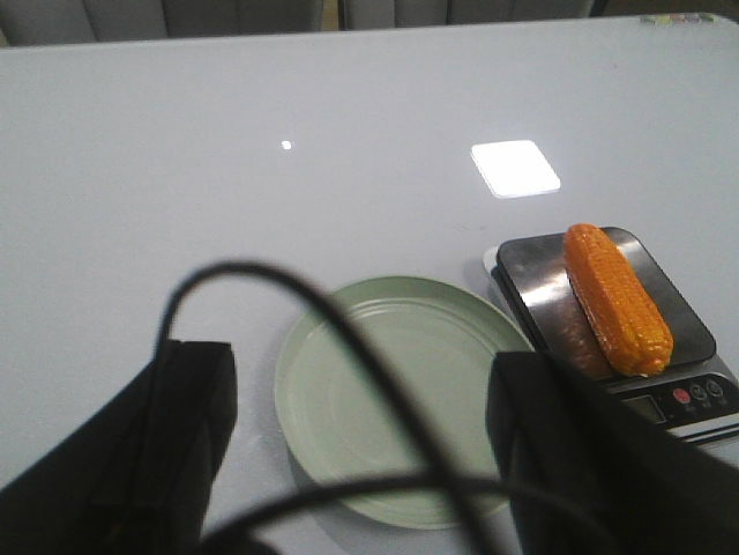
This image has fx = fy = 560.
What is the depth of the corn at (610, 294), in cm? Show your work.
Actual size ≈ 12.8 cm
Endpoints: (573, 227), (654, 373)
Size in the image = √((654 − 573)² + (373 − 227)²) = 167 px
Distance = focal length × actual size / size in the image = 560 × 12.8 / 167 = 42.9 cm
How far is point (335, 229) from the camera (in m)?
0.540
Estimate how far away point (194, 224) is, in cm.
53.2
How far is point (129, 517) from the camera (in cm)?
6.9
